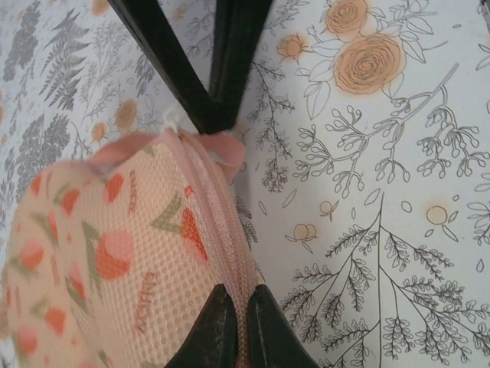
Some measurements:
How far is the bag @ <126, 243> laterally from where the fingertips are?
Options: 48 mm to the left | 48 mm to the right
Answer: 48 mm to the left
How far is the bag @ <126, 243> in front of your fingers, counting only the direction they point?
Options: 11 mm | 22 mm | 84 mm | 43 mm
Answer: 43 mm
